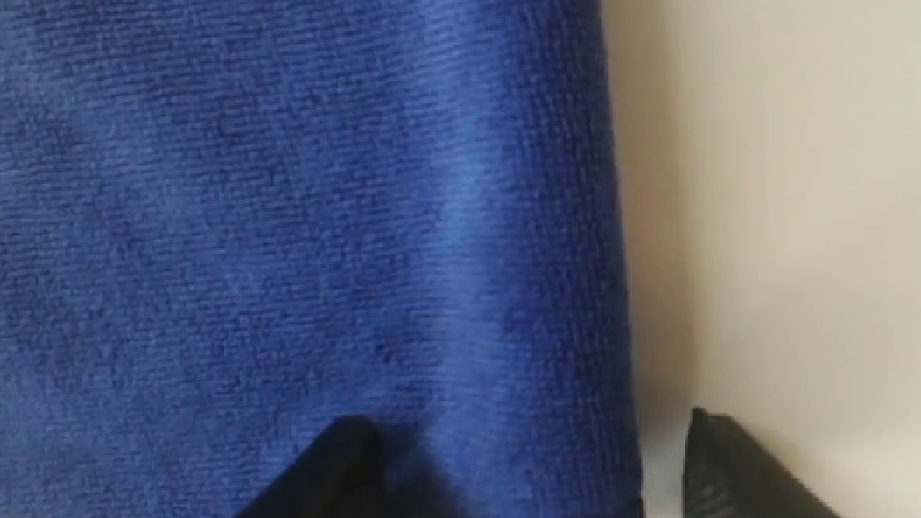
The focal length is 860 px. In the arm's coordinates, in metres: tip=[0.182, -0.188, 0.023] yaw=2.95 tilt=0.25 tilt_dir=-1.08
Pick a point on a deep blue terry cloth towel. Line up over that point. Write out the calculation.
Deep blue terry cloth towel: pixel (291, 186)
Spot straight below the gripper: (532, 477)
Offset right in the picture ≈ -0.034 m
Offset up in the picture ≈ 0.040 m
Picture right, in the arm's axes = (cos(yaw), sin(yaw)) = (cos(2.95), sin(2.95)) = (-0.982, 0.190)
Picture up, in the arm's axes = (-sin(yaw), cos(yaw)) = (-0.190, -0.982)
Move = offset right × picture right + offset up × picture up = -0.034 × (-0.982, 0.190) + 0.040 × (-0.190, -0.982) = (0.026, -0.046) m
Target = tip + move = (0.182, -0.188) + (0.026, -0.046) = (0.208, -0.234) m
Distance to move = √(0.026² + (-0.046)²) = 0.053 m
Lined up before the move (within 0.02 m)? 0.053 ≥ 0.02, so no
